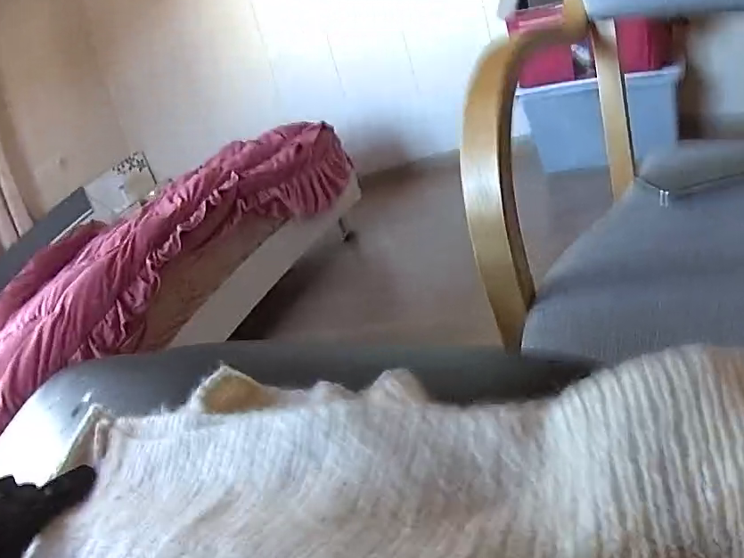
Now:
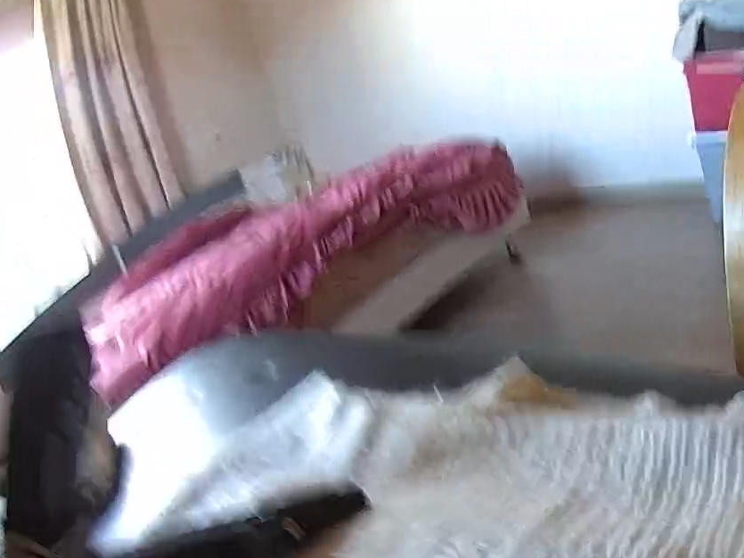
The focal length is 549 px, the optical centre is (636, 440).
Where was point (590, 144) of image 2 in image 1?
[420, 113]
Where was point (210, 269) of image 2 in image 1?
[55, 298]
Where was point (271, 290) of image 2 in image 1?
[110, 311]
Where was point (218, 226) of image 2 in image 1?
[67, 251]
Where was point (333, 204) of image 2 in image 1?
[164, 213]
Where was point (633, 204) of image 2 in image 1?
hidden
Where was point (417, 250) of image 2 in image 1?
[249, 246]
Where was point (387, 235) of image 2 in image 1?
[217, 236]
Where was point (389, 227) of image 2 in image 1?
[219, 228]
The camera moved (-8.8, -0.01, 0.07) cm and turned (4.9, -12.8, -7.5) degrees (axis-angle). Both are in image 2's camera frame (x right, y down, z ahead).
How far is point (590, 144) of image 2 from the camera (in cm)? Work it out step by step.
In image 1: (420, 113)
Lens distortion: too large to triangulate
Estimated depth ≈ 231.6 cm
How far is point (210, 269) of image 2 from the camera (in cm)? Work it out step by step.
In image 1: (55, 298)
Lens distortion: too large to triangulate
Estimated depth ≈ 105.2 cm
